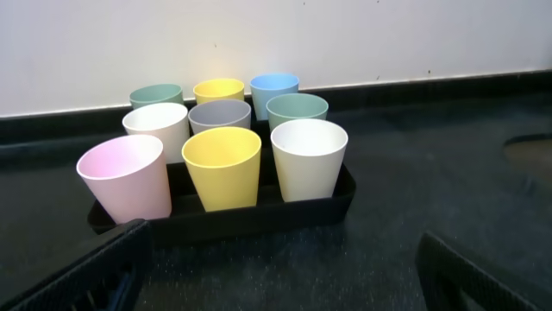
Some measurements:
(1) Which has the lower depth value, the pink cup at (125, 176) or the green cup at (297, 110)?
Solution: Pretty sure it's the pink cup.
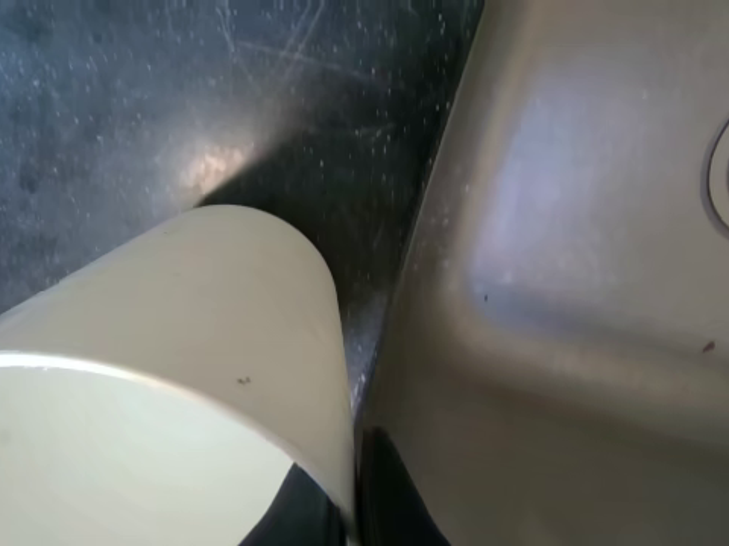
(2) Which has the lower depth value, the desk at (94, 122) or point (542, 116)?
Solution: Pretty sure it's the desk at (94, 122).
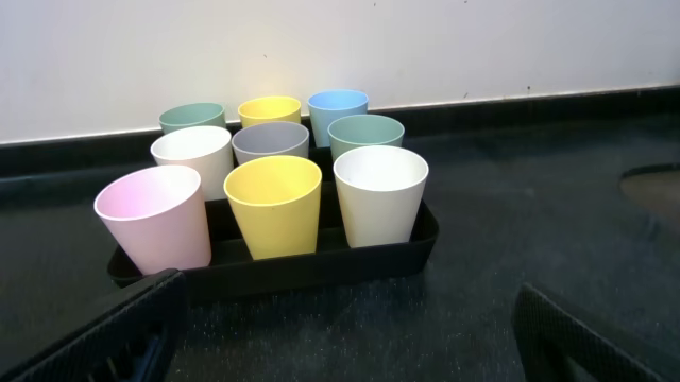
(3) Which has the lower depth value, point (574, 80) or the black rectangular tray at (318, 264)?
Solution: Pretty sure it's the black rectangular tray at (318, 264).
